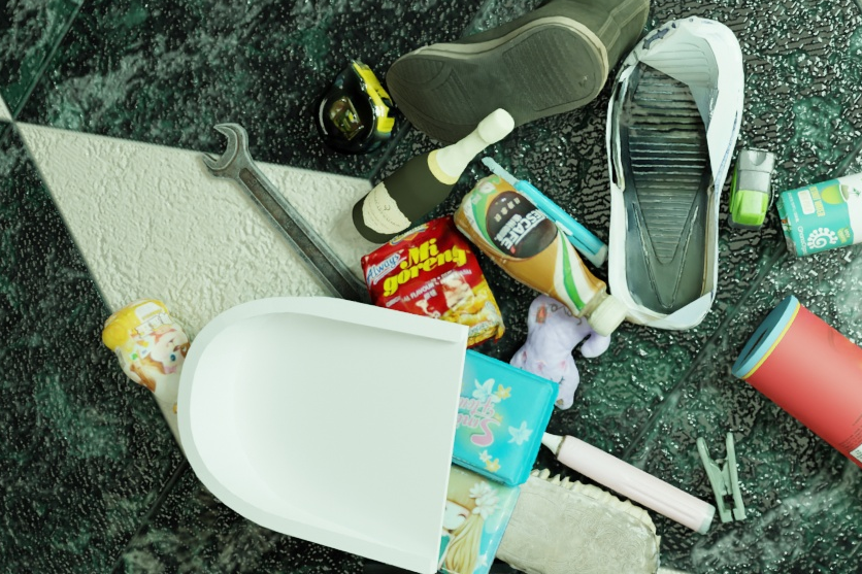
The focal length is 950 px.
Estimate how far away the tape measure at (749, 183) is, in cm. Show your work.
Edge pixels: (756, 148), (746, 227)
Actual size across the view ≈ 6.5 cm
Size in pixels = √((756 − 746)² + (227 − 148)²) = 80 px
Distance = focal length × actual size ÷ size in pixels = 950 × 6.5 ÷ 80 = 77.2 cm
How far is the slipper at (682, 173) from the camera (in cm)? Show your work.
Edge pixels: (688, 17), (642, 325)
Actual size across the view ≈ 26.0 cm
Size in pixels = √((688 − 642)² + (325 − 17)²) = 311 px
Distance = focal length × actual size ÷ size in pixels = 950 × 26.0 ÷ 311 = 79.4 cm
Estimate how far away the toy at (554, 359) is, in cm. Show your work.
Edge pixels: (606, 335), (559, 409)
Actual size across the view ≈ 7.7 cm
Size in pixels = √((606 − 559)² + (409 − 335)²) = 88 px
Distance = focal length × actual size ÷ size in pixels = 950 × 7.7 ÷ 88 = 83.1 cm
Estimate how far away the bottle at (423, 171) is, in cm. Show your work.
Edge pixels: (359, 232), (513, 117)
Actual size across the view ≈ 16.1 cm
Size in pixels = √((513 − 359)² + (232 − 117)²) = 192 px
Distance = focal length × actual size ÷ size in pixels = 950 × 16.1 ÷ 192 = 79.7 cm
